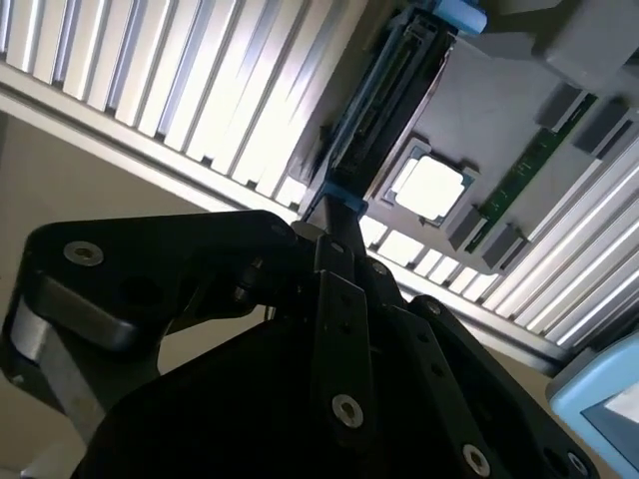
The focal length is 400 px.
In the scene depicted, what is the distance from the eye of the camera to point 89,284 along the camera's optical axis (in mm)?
69

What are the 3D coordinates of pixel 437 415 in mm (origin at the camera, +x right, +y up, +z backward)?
(22, -33, -72)

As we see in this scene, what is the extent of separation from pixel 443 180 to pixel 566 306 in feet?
0.627

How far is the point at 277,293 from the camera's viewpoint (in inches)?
4.43

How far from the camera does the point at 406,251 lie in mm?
355

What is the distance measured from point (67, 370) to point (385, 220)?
0.287 m

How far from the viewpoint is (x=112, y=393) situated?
0.065m

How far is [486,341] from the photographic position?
0.394 meters

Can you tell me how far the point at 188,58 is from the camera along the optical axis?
0.286m

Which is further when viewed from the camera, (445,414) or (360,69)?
(360,69)

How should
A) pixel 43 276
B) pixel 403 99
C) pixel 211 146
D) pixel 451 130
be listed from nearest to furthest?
pixel 43 276 < pixel 403 99 < pixel 451 130 < pixel 211 146

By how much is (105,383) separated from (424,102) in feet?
0.436

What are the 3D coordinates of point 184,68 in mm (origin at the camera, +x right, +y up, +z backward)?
(-98, 125, -289)

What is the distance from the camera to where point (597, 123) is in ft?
0.896

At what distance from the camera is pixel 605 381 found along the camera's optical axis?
14.11 inches

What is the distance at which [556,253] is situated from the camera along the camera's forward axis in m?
0.344

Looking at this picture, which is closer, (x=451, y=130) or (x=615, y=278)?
(x=451, y=130)

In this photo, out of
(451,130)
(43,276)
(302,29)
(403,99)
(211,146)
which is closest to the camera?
(43,276)

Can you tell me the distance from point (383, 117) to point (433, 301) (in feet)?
0.231

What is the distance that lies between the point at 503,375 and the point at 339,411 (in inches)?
2.20

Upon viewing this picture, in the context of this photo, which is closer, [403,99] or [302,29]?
[403,99]

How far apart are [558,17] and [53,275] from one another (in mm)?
177

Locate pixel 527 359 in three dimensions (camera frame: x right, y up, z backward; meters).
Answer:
(0.214, -0.125, -0.401)
